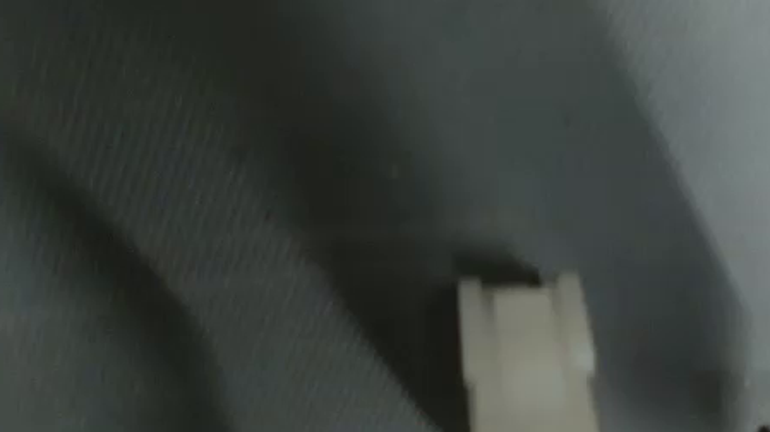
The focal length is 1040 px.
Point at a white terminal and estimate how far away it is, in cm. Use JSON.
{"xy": [529, 354], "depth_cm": 9.5}
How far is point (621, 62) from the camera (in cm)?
9.4
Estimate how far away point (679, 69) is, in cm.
9.4
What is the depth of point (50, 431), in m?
0.11
